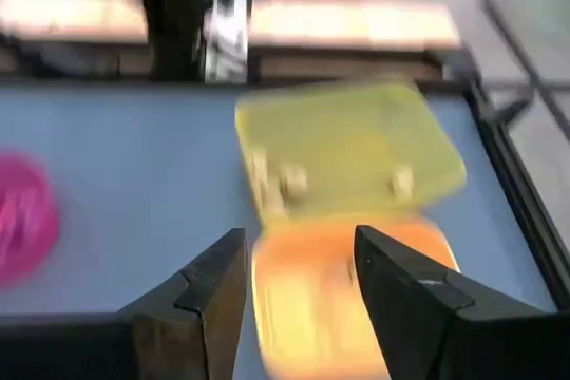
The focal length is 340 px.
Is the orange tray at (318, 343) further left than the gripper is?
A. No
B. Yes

A.

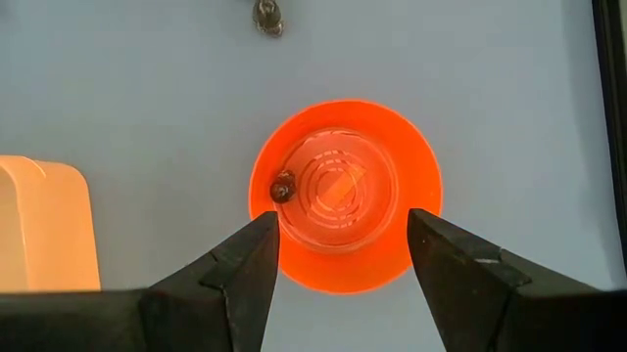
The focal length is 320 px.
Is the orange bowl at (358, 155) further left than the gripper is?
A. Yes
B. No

B.

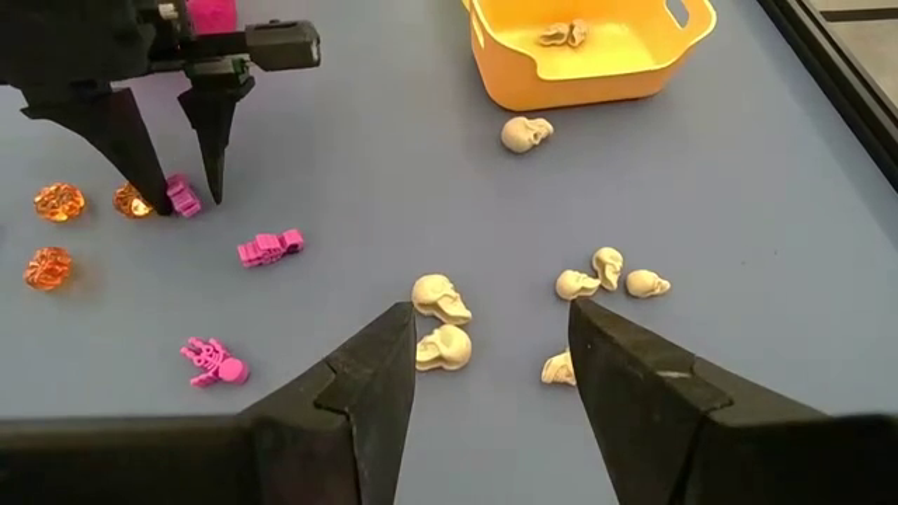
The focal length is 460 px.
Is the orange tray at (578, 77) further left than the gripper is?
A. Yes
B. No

B.

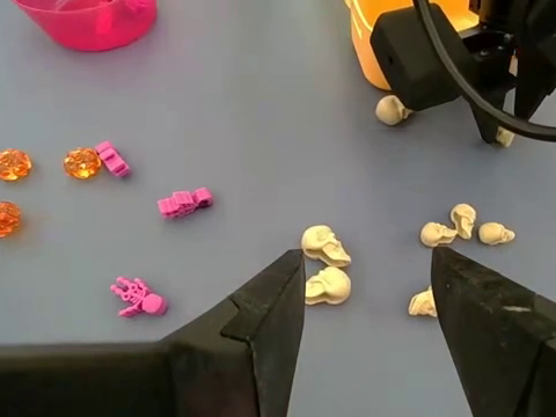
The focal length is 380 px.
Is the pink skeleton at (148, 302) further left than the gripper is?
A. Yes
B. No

A.

